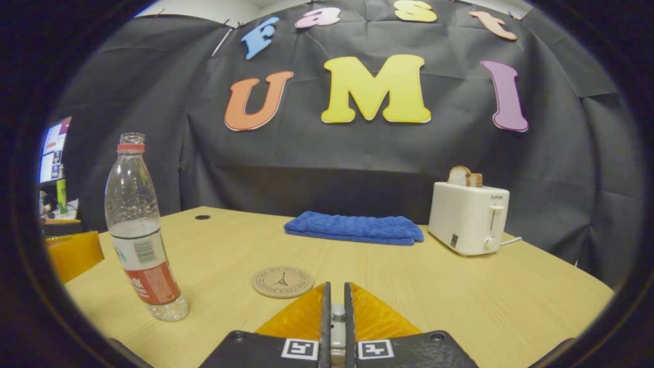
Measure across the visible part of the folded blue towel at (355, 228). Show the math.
Actual size ≈ 37.5 cm
Edges: (285, 224), (422, 232)
Size in the image = sqrt((422 - 285)^2 + (232 - 224)^2) = 137 px
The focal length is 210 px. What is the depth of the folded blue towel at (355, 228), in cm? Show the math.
Distance from the camera = focal length * actual size / size in the image = 210 * 37.5 / 137 = 57.5 cm
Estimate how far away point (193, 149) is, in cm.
76.5
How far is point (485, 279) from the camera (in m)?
0.280
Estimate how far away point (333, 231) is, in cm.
54.7
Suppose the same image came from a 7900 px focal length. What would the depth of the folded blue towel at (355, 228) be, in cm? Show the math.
Distance from the camera = focal length * actual size / size in the image = 7900 * 37.5 / 137 = 2162.4 cm
